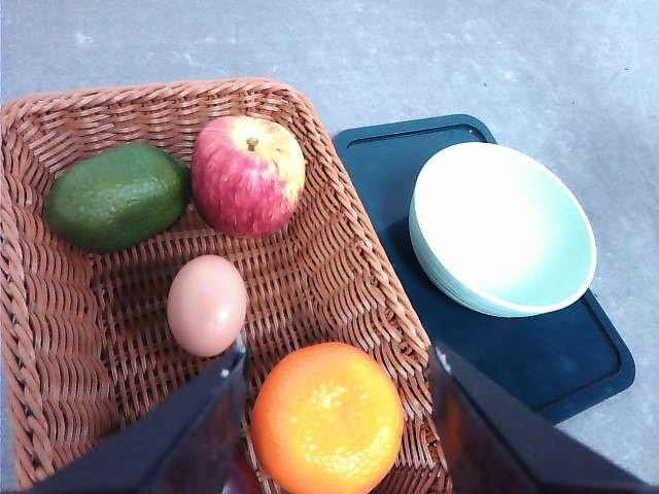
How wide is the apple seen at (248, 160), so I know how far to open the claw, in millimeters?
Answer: Around 68 millimeters
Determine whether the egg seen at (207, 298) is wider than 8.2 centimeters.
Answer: No
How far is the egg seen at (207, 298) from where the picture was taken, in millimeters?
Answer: Around 256 millimeters
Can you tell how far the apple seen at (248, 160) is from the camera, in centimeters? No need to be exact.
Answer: Around 27 centimeters
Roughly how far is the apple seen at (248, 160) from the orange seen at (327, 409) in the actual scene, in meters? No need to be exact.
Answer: Around 0.14 meters
